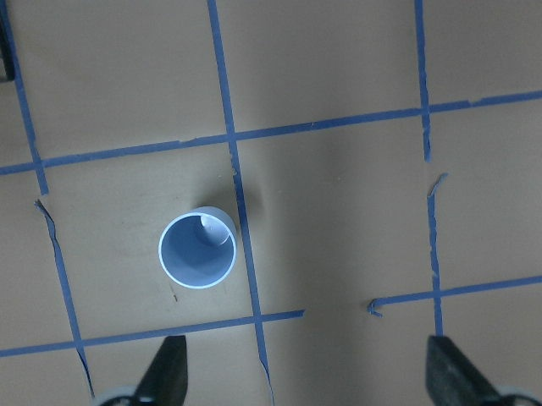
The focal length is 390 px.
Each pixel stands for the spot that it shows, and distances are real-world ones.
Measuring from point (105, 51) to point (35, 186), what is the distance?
7.39 inches

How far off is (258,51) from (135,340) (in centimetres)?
40.4

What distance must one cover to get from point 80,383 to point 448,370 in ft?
1.794

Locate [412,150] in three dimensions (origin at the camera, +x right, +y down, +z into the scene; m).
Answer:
(0.173, -0.067, 0.491)

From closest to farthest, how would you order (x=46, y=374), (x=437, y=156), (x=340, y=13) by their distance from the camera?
1. (x=340, y=13)
2. (x=437, y=156)
3. (x=46, y=374)

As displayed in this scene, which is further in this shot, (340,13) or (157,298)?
(157,298)

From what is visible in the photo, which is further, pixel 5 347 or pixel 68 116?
pixel 5 347

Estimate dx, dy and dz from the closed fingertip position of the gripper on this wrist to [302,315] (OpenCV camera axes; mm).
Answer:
(27, 90, 362)

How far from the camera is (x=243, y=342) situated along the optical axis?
1.729 feet

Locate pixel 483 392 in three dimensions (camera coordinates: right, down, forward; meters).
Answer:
(0.059, 0.053, 0.110)

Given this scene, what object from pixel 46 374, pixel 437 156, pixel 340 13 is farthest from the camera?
pixel 46 374

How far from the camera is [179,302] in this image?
20.33 inches

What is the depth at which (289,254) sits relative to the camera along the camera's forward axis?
50.9 centimetres

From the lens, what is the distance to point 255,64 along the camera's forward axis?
470 millimetres

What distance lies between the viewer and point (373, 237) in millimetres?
508

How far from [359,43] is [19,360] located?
23.59 inches

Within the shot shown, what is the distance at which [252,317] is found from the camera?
1.712ft

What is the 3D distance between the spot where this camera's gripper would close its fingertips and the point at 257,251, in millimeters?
349

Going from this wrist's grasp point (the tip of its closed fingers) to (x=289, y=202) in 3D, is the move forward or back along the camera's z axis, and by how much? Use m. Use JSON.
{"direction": "forward", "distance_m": 0.337}

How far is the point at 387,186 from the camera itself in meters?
0.497

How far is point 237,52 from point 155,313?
1.142 feet

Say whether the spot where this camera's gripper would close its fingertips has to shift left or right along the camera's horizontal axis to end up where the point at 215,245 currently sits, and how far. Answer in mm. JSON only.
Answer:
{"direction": "left", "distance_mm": 86}

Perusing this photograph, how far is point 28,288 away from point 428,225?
1.718ft

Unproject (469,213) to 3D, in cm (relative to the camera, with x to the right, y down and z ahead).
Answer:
(25.3, 1.2, 50.6)

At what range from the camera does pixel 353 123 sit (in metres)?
0.484

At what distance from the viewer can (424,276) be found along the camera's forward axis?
20.38 inches

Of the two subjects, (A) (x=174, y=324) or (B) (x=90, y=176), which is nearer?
(B) (x=90, y=176)
